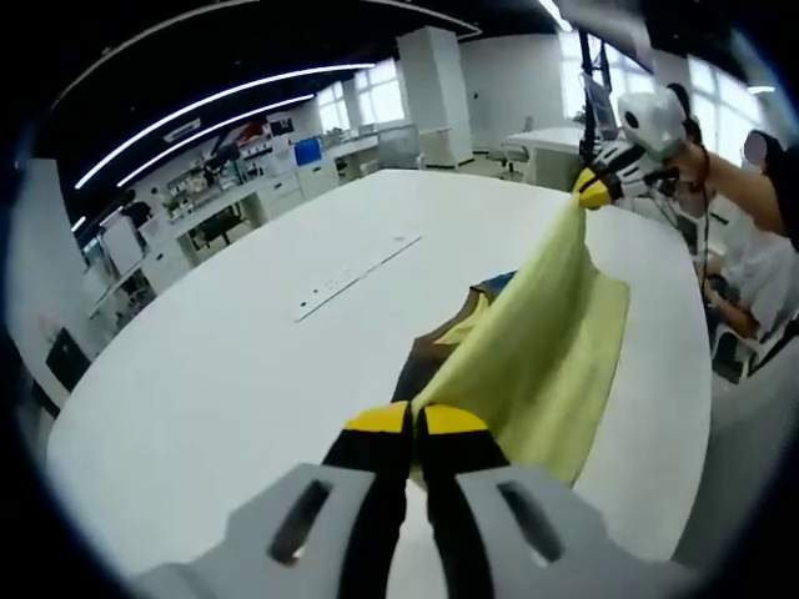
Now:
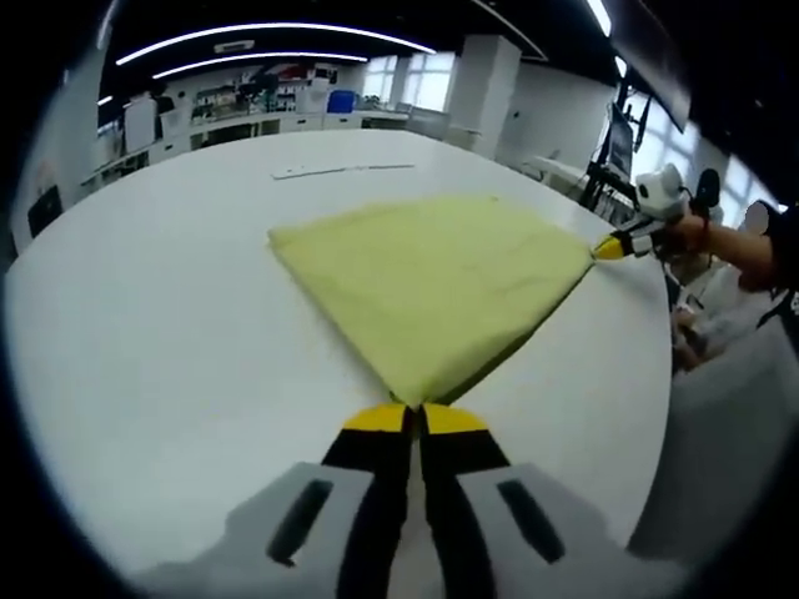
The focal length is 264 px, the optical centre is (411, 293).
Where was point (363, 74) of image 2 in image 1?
[316, 109]
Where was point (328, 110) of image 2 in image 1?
[299, 163]
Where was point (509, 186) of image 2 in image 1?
[521, 217]
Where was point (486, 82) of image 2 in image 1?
[435, 77]
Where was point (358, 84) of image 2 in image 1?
[315, 121]
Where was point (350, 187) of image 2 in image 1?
[377, 313]
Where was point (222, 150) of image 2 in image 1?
[217, 269]
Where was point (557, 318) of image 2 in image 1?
[612, 413]
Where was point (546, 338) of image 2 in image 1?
[605, 443]
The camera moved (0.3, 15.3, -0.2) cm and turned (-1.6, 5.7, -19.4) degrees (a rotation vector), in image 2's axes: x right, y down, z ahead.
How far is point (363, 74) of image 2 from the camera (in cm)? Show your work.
Match in image 1: (316, 109)
Lens distortion: too large to triangulate
Depth ≈ 483.2 cm
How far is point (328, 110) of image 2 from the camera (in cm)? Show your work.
Match in image 1: (299, 163)
Lens distortion: too large to triangulate
Depth ≈ 202.1 cm
